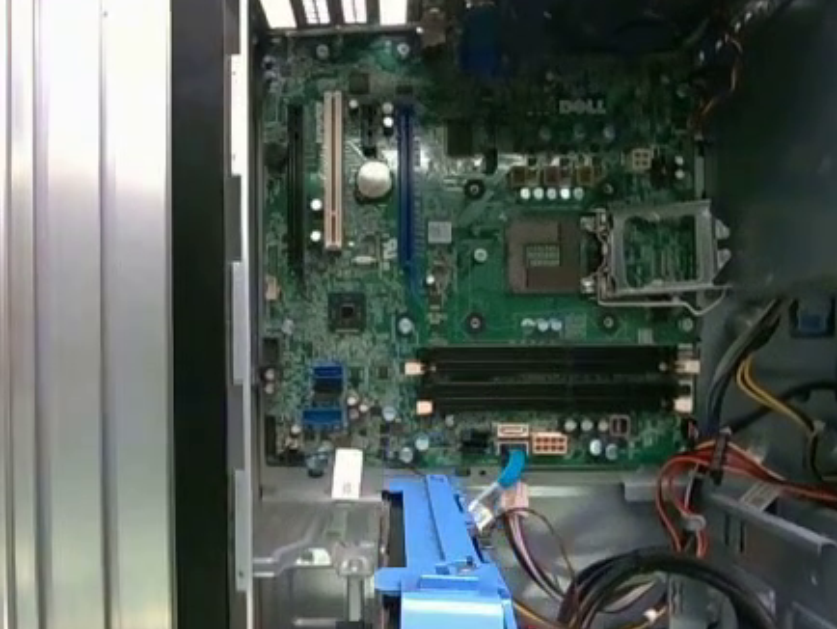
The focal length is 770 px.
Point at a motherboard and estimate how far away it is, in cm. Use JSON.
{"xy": [490, 249], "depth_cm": 42.6}
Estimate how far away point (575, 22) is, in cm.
34.5
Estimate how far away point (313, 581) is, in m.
0.442
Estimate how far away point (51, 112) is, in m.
0.446
